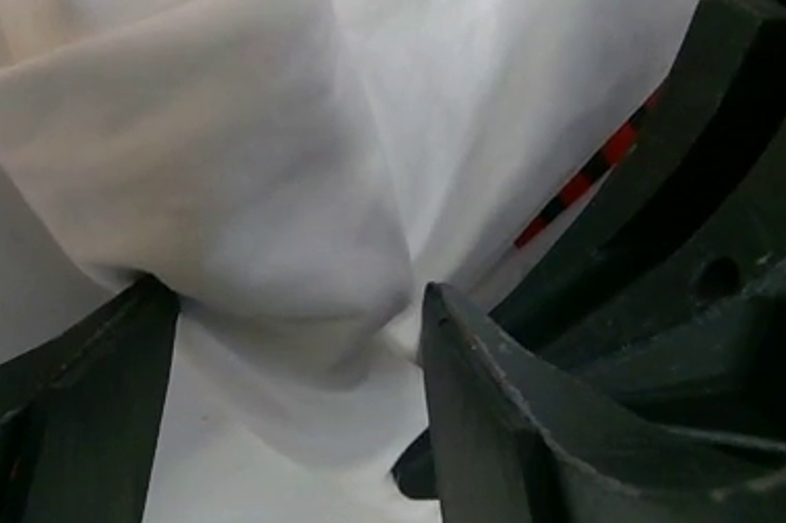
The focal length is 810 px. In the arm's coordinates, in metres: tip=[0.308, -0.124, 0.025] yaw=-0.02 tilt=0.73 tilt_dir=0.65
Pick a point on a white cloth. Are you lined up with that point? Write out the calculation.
White cloth: pixel (286, 83)
Going straight down, the gripper lands at: (295, 297)
Offset right in the picture: about -0.005 m
Offset up in the picture: about 0.043 m
Picture right, in the arm's axes = (cos(yaw), sin(yaw)) = (cos(-0.02), sin(-0.02)) = (1.000, -0.020)
Picture up, in the arm's axes = (-sin(yaw), cos(yaw)) = (0.020, 1.000)
Move = offset right * picture right + offset up * picture up = -0.005 * (1.000, -0.020) + 0.043 * (0.020, 1.000) = (-0.004, 0.043) m
Target = tip + move = (0.308, -0.124) + (-0.004, 0.043) = (0.304, -0.081) m
Length of the move = sqrt((-0.004)^2 + 0.043^2) = 0.043 m
Lined up (within 0.02 m)? 0.043 >= 0.02, so no
